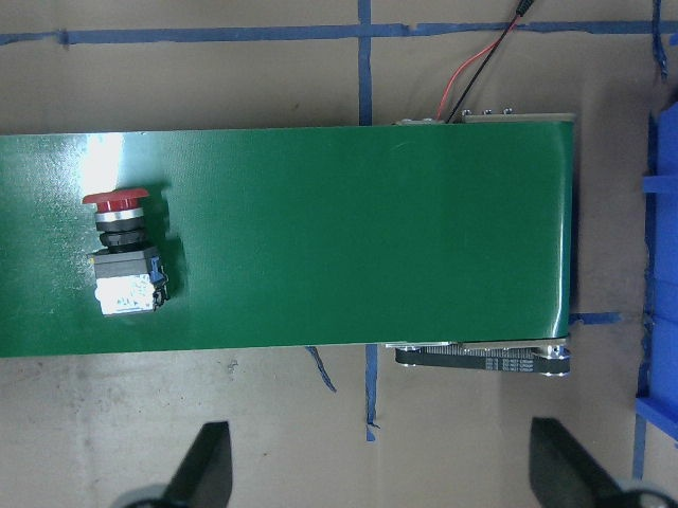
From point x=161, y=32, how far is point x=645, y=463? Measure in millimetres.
551 millimetres
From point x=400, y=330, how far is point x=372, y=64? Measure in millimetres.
210 millimetres
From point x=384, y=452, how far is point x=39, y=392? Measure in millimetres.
297 millimetres
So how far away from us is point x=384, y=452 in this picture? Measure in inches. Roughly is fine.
17 inches
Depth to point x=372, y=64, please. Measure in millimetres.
390 millimetres
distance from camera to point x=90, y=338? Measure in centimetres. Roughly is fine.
34 centimetres
